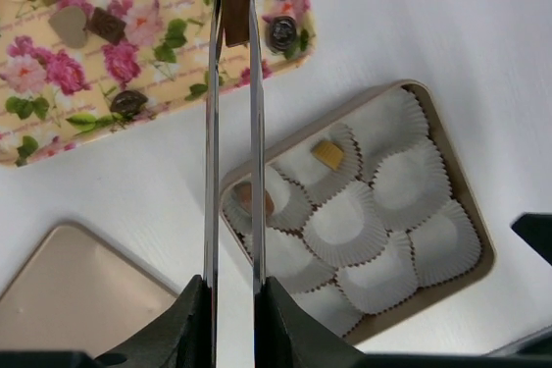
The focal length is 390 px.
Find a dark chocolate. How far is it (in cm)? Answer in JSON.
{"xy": [282, 28], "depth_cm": 30.2}
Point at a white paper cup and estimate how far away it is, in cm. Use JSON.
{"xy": [377, 285], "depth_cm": 38.3}
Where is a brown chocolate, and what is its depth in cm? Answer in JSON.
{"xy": [108, 26], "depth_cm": 29.4}
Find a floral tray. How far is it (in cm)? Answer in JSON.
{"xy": [33, 97], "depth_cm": 32.2}
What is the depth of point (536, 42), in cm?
32.6
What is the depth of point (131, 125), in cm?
32.0
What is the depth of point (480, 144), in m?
0.351
